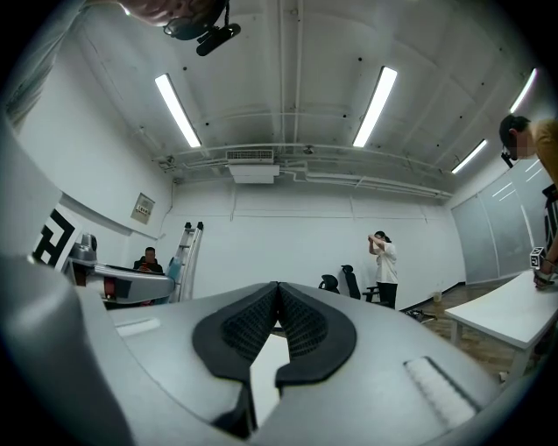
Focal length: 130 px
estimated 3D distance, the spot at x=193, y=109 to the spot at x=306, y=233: 1119 cm.
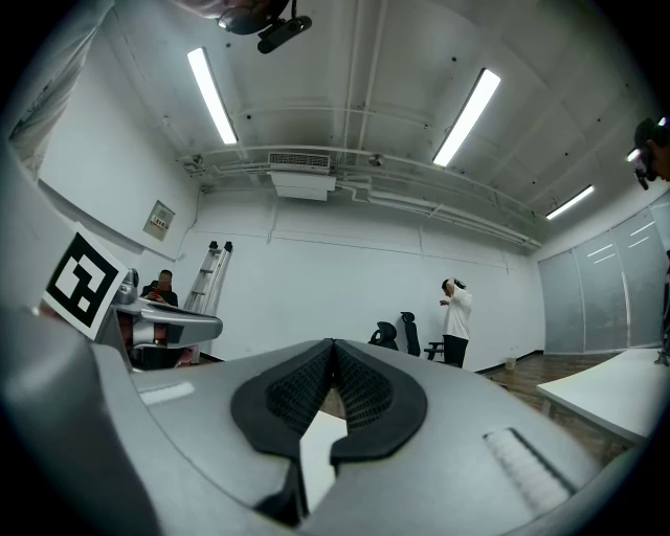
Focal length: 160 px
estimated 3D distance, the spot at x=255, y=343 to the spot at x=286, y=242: 580 cm.
